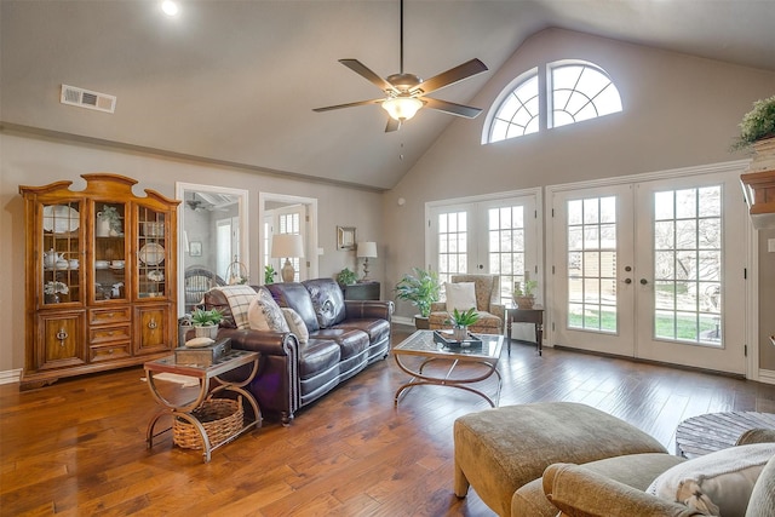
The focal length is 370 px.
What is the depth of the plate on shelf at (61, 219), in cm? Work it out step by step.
Endpoints: (42, 219), (79, 219)
Physical size ≈ 36.1 cm
Size in pixels = 79 − 42 = 37 px
Distance = focal length × physical size ÷ size in pixels = 370 × 36.1 ÷ 37 = 361.0 cm
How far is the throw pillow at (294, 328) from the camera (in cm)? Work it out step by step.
Endpoints: (286, 307), (304, 344)
Physical size ≈ 34.9 cm
Size in pixels = √((304 − 286)² + (344 − 307)²) = 41 px
Distance = focal length × physical size ÷ size in pixels = 370 × 34.9 ÷ 41 = 315.0 cm
